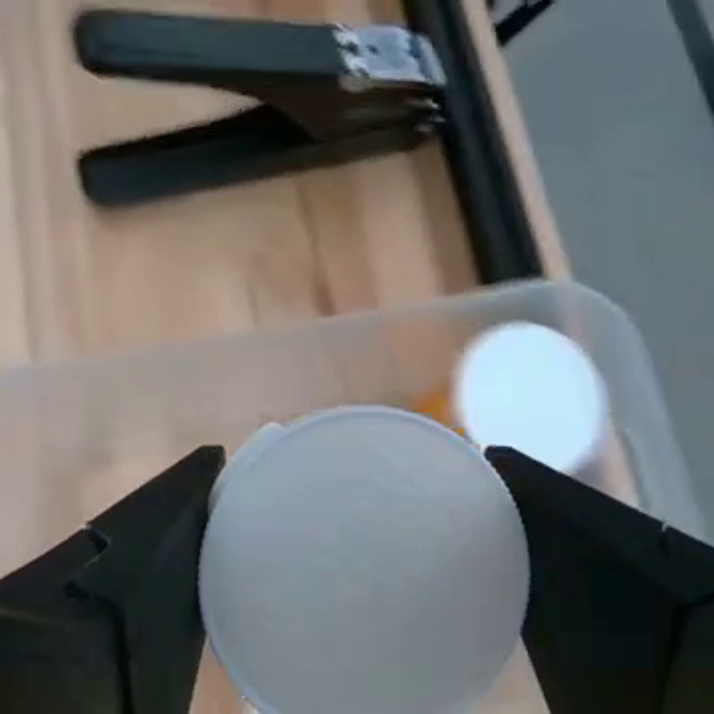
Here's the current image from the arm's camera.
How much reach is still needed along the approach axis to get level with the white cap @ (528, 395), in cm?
Close to 7.0 cm.

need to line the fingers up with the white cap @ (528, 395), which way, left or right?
I'd say right.

